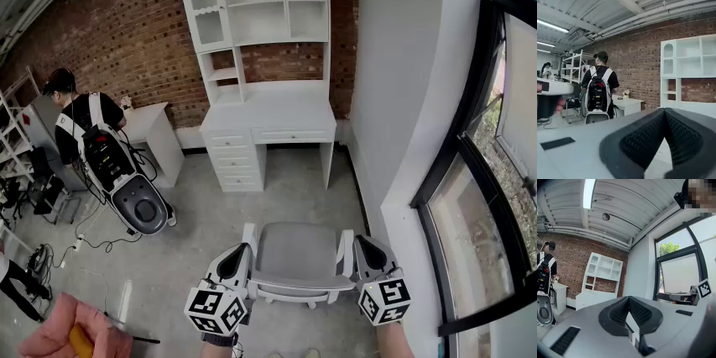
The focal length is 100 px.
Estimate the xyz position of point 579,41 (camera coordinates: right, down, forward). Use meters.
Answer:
(-2.009, -1.788, 4.029)

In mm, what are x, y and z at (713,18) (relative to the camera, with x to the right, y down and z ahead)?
(1428, -1182, 1020)

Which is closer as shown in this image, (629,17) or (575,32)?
(629,17)

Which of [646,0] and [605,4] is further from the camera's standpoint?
[605,4]

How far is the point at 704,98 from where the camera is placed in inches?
54.40

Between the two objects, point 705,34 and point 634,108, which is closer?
point 705,34

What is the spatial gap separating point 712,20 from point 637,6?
160.2cm

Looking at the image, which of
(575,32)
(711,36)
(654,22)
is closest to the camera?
(711,36)

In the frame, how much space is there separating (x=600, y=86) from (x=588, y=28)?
257.4 centimetres

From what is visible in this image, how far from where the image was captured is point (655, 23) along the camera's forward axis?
1.904m

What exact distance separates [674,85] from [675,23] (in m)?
1.269

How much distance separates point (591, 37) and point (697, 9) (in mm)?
3279

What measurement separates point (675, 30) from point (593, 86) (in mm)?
1733

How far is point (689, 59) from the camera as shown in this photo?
1.369 m

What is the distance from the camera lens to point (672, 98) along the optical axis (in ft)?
5.830

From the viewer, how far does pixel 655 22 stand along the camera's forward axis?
1.894m

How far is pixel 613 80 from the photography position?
1.533m

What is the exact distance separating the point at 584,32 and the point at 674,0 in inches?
125.35

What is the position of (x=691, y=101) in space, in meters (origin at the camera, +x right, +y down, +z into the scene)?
(1.045, 0.260, 1.517)

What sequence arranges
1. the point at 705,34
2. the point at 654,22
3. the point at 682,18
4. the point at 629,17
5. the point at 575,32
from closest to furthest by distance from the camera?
1. the point at 705,34
2. the point at 682,18
3. the point at 654,22
4. the point at 629,17
5. the point at 575,32

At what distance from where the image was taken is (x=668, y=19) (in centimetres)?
167.0

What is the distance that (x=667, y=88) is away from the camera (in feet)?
5.836

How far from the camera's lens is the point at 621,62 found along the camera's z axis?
275.9 cm
